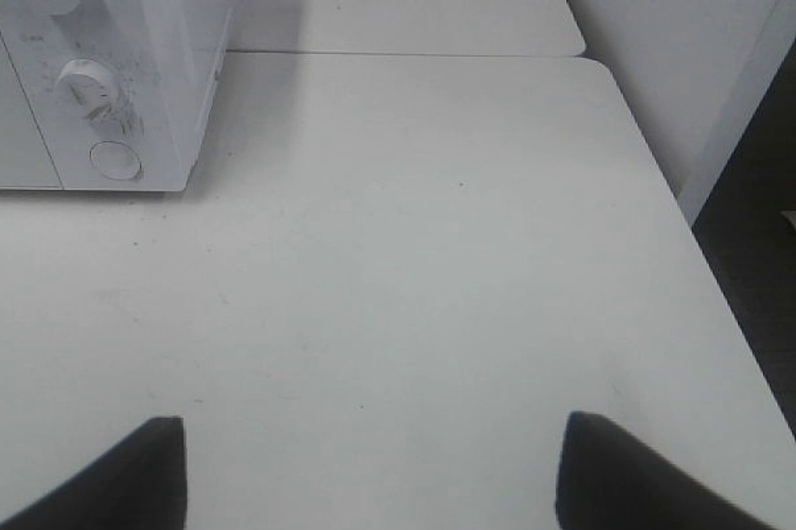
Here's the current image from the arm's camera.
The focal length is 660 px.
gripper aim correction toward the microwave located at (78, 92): 18 centimeters to the left / 4 centimeters up
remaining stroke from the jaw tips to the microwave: 35 centimeters
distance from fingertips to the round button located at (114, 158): 43 centimeters
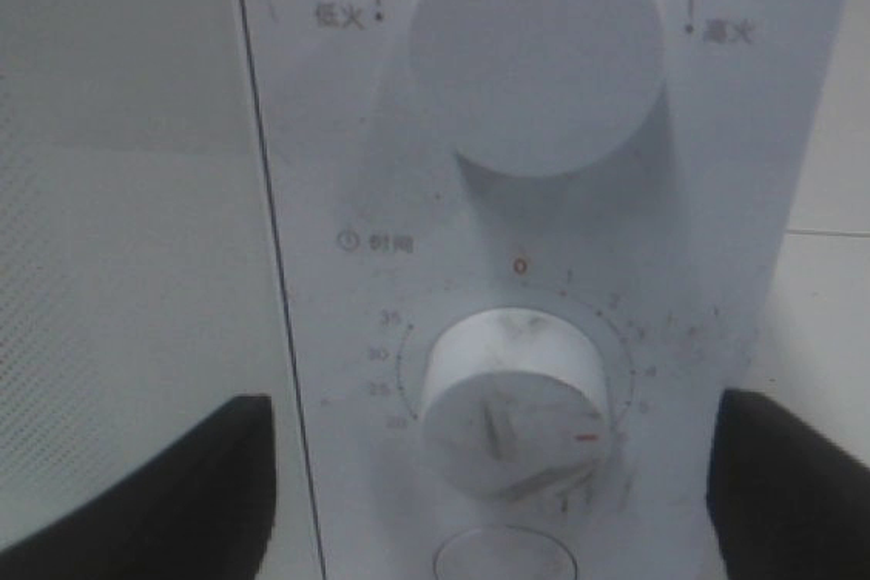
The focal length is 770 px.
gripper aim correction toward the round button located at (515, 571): 1 centimeter to the right / 7 centimeters down
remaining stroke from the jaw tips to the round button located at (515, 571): 5 centimeters
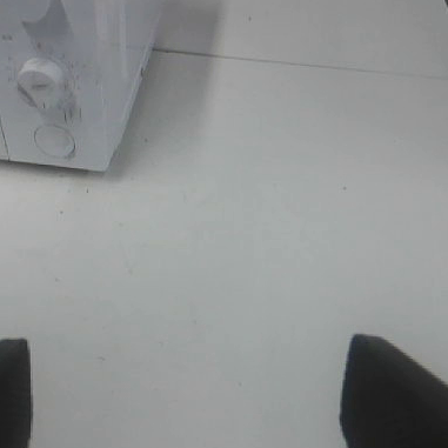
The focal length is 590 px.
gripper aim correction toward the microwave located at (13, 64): 13 centimeters to the left / 3 centimeters up
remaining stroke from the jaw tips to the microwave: 39 centimeters
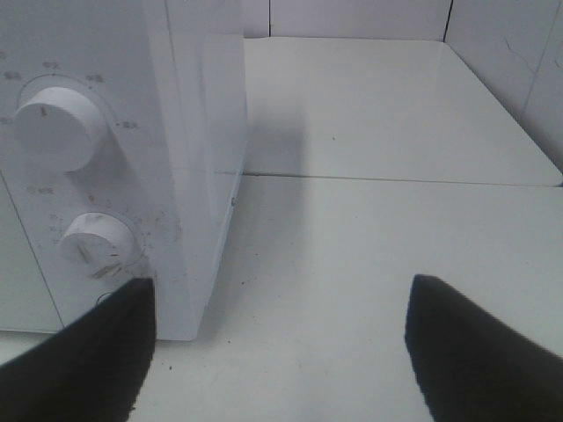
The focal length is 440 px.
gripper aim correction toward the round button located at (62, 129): 10 centimeters to the left / 3 centimeters up
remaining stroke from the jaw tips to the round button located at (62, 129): 10 centimeters
